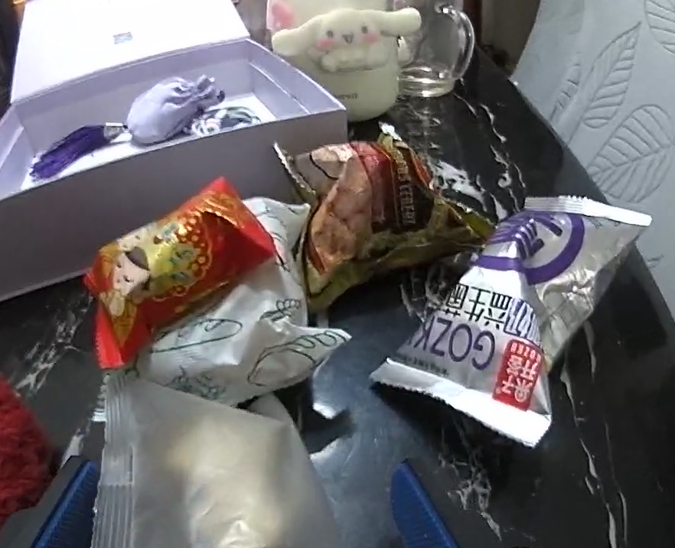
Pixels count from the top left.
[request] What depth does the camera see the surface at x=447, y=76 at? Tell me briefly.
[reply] Somewhere near 39.0 cm.
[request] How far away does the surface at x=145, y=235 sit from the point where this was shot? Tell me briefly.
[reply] It's roughly 14.0 cm from the lens.
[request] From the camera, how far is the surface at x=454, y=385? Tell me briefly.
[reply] 15.3 cm.
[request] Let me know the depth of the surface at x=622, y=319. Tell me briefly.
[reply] Looks like 19.8 cm.
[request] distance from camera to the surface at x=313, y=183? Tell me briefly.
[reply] That's 20.1 cm.
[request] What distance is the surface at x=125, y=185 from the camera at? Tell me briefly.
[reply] The surface at x=125, y=185 sits about 20.7 cm away.
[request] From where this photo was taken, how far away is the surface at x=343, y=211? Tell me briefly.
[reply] It's about 18.9 cm away.
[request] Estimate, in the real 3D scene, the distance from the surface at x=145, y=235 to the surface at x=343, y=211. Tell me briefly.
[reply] Looks like 8.1 cm.
